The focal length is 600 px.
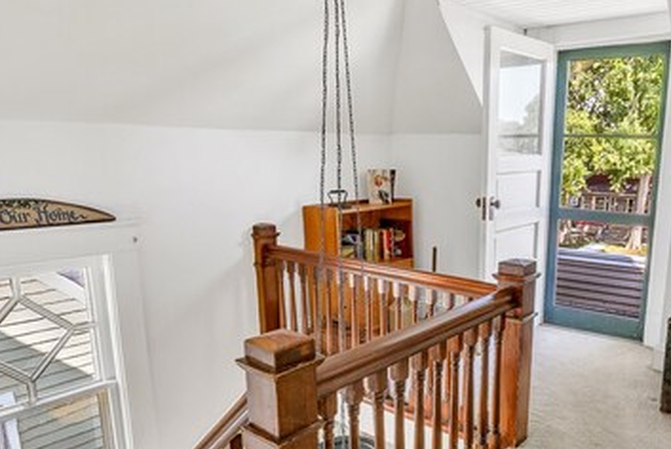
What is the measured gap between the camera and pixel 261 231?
3.67m

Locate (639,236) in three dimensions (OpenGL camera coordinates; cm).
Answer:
(211, -8, -388)

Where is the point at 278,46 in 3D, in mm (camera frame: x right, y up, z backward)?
(-274, 917, -3308)

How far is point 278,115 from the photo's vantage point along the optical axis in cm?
374

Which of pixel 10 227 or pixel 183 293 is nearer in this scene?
pixel 10 227

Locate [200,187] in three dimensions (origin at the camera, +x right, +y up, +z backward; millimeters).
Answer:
(-725, 193, -3528)

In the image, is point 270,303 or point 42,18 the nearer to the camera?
point 42,18

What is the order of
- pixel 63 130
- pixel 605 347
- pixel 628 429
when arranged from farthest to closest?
1. pixel 605 347
2. pixel 63 130
3. pixel 628 429

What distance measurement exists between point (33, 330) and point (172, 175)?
100 cm

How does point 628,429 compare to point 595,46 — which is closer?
point 628,429

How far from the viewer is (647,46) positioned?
364 cm

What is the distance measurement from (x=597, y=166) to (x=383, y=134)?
1542 mm

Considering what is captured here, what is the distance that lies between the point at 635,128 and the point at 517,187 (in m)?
0.89

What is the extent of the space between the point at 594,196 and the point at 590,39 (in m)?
1.05

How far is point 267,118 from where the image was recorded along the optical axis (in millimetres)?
3710

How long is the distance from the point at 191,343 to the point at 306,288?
0.72m

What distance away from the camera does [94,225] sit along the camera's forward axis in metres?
3.10

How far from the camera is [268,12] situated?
3.12 meters

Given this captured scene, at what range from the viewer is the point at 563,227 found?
13.9 ft

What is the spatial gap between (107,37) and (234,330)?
1.74m

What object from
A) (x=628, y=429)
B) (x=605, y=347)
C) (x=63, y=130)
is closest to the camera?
(x=628, y=429)

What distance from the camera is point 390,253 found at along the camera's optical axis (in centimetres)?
425

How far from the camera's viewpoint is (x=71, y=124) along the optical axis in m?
3.06
